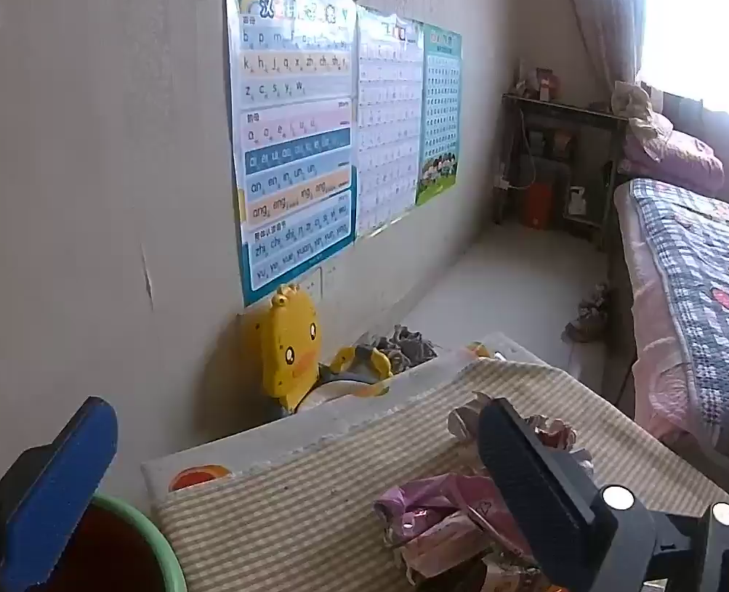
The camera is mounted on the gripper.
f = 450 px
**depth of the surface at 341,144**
93.3 centimeters

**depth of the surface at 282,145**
76.8 centimeters

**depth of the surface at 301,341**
85.4 centimeters

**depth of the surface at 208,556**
32.8 centimeters

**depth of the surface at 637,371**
69.5 centimeters

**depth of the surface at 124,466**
62.5 centimeters

